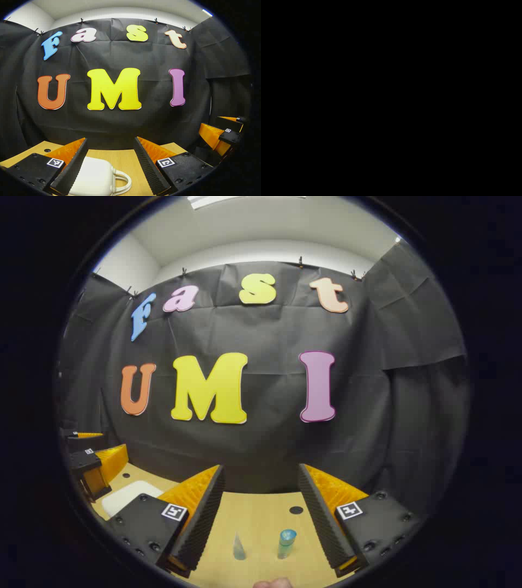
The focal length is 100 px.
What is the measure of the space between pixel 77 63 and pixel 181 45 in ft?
3.00

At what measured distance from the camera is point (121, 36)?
0.60 meters

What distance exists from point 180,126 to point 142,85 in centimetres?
46.9

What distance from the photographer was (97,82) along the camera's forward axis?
0.56 meters

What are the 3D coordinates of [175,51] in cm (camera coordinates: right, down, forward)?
(40.7, -43.9, 67.1)

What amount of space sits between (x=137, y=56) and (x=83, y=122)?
2.033 ft

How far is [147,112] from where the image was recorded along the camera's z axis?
608 millimetres

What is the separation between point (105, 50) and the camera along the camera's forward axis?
57.7 cm

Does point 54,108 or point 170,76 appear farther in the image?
point 170,76

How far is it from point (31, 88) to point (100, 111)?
616 mm

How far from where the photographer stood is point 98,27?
0.57 m

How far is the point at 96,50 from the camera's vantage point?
56.4 cm

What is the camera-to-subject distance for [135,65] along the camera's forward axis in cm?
61.1

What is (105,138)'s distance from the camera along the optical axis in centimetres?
55.5

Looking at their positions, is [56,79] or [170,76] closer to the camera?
[56,79]

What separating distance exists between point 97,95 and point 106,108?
0.347 feet

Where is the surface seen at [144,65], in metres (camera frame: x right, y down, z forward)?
(0.102, -0.249, 0.623)

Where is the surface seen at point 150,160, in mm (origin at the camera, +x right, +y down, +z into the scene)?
(23, 68, 74)

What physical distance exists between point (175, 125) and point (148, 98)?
0.33m

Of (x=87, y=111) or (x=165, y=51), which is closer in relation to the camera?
(x=87, y=111)

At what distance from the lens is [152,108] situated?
61.5cm
